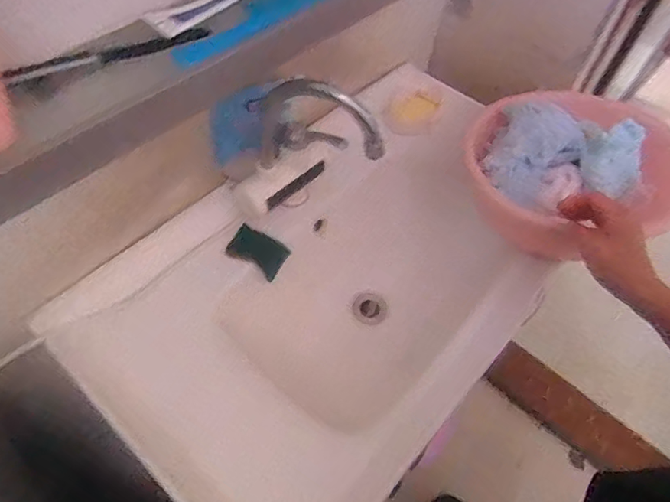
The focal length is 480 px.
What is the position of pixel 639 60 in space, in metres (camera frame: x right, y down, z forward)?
(1.229, -0.771, 1.953)

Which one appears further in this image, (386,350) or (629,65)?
(629,65)

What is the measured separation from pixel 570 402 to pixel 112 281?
50.06 inches

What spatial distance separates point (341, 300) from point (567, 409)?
930 millimetres

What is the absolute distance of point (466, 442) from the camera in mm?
1391

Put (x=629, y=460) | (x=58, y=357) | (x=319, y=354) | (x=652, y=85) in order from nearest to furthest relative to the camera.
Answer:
(x=58, y=357)
(x=319, y=354)
(x=629, y=460)
(x=652, y=85)

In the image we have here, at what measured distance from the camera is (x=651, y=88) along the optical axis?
6.160ft

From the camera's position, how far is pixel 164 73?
445mm

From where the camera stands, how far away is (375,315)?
2.746ft

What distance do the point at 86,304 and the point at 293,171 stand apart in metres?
0.327

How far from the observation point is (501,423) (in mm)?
1396

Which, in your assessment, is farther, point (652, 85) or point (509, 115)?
point (652, 85)

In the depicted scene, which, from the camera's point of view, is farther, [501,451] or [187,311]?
[501,451]

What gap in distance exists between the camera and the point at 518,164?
72.4 cm

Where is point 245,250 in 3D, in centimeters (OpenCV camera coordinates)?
(-13.1, -0.1, 71.1)

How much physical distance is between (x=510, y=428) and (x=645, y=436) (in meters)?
0.340

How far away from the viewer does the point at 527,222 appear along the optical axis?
2.082ft

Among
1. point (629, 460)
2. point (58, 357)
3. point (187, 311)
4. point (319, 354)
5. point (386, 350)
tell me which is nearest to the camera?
point (58, 357)

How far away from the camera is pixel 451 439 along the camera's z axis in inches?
55.13

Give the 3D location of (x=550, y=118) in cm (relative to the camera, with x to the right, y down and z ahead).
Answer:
(32.1, -19.7, 72.0)

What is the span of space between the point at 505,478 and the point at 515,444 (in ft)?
0.313

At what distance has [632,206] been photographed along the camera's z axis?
70.2 centimetres

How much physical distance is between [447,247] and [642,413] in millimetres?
858
